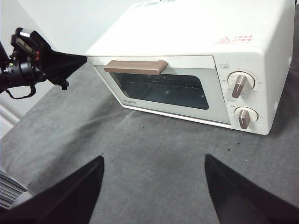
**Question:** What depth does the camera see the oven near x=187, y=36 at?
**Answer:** Measured from the camera, the oven near x=187, y=36 is 33.4 centimetres away.

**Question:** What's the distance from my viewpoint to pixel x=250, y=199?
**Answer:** Looking through the camera, pixel x=250, y=199 is about 7.5 centimetres away.

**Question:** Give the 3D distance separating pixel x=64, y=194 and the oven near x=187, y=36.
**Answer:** The segment joining pixel x=64, y=194 and the oven near x=187, y=36 has a length of 30.8 centimetres.

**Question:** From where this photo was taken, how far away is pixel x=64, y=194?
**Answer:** The depth of pixel x=64, y=194 is 8.0 centimetres.

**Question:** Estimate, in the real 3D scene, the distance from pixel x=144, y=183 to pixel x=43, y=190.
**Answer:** The straight-line distance between pixel x=144, y=183 and pixel x=43, y=190 is 27.3 centimetres.

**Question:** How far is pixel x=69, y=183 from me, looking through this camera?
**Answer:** Pixel x=69, y=183 appears at a camera distance of 8.9 centimetres.

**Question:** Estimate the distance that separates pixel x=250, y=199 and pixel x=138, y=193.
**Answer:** The actual distance between pixel x=250, y=199 and pixel x=138, y=193 is close to 37.1 centimetres.

